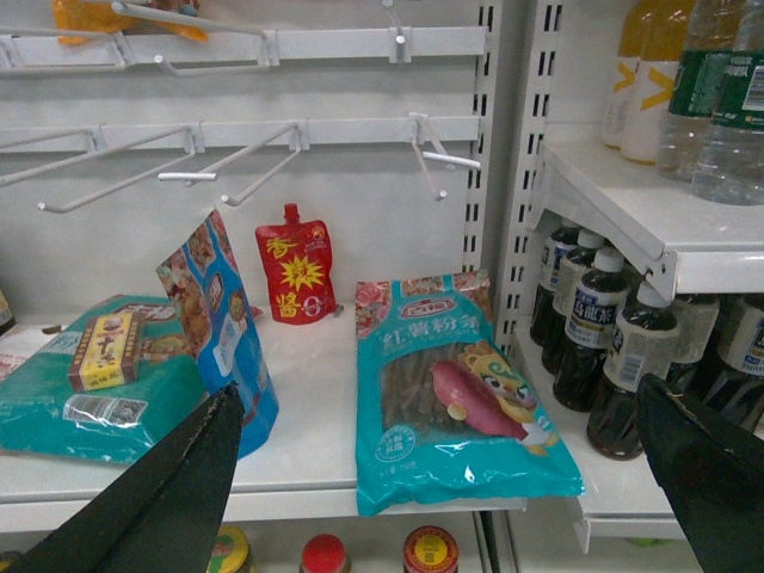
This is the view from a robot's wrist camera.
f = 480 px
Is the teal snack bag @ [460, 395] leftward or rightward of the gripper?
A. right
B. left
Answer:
A
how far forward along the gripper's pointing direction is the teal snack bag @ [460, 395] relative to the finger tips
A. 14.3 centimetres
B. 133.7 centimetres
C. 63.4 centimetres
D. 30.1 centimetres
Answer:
D
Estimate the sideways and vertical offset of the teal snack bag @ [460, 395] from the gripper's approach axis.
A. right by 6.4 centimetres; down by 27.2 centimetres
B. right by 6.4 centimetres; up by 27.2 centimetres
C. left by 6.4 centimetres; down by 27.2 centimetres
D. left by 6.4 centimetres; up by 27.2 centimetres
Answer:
A
